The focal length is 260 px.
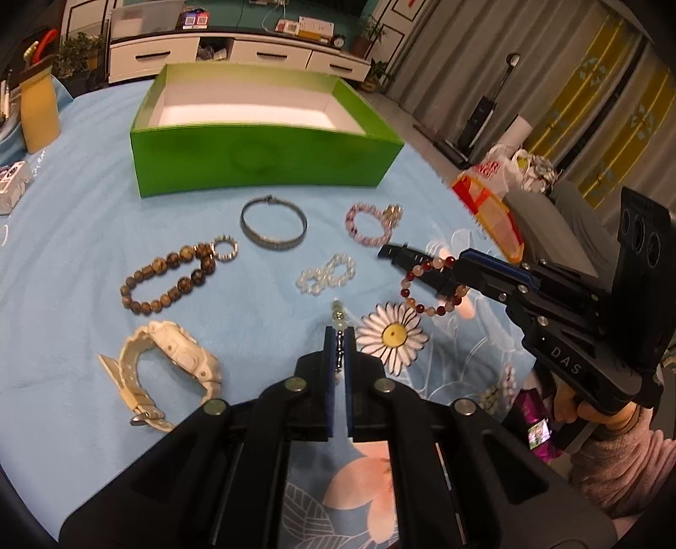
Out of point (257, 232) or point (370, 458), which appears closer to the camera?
point (370, 458)

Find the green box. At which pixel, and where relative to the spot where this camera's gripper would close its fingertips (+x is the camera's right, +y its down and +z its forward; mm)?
(262,156), offset (-67, -134, 81)

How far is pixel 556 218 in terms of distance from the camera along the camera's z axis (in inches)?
35.14

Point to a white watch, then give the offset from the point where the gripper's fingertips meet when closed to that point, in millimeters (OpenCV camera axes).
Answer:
[165,372], offset (-107, 30, -5)

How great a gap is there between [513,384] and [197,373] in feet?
1.00

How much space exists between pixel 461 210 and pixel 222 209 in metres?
0.36

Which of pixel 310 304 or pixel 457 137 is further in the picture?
pixel 457 137

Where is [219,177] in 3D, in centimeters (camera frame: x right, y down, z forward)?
(-10.8, -8.3, 21.0)

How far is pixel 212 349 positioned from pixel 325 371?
98mm

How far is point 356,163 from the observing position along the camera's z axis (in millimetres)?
266

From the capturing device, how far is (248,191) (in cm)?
23.4

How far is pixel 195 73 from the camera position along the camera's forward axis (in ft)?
0.79

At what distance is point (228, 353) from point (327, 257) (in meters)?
0.12

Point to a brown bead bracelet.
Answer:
[167,277]

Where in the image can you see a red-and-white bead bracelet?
(431, 287)

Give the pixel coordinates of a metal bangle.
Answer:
(273, 228)

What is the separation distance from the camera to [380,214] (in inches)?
11.20

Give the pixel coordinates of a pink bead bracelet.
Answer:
(372, 224)

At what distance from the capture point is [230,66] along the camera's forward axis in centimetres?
25.9

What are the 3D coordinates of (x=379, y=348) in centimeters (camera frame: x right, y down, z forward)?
(3.3, 6.3, 19.5)

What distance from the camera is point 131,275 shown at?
0.15 meters

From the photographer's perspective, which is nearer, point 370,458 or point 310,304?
point 370,458

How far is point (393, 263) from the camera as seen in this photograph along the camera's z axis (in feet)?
0.82
